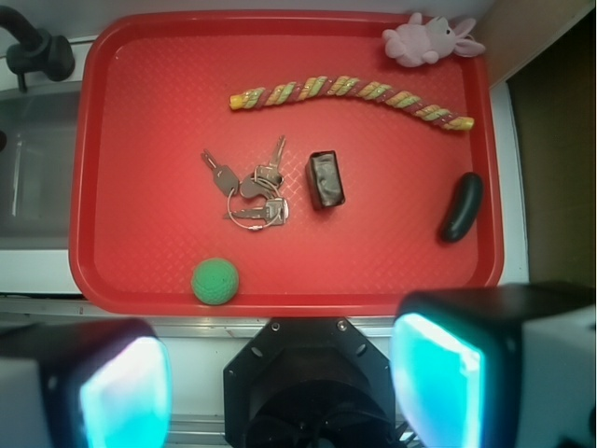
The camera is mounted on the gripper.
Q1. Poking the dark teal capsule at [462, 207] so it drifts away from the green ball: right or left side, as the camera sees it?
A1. left

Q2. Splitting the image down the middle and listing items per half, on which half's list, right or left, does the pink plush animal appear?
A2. right

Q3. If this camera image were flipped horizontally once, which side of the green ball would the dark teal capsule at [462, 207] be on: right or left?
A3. left

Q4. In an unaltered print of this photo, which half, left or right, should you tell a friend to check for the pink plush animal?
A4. right

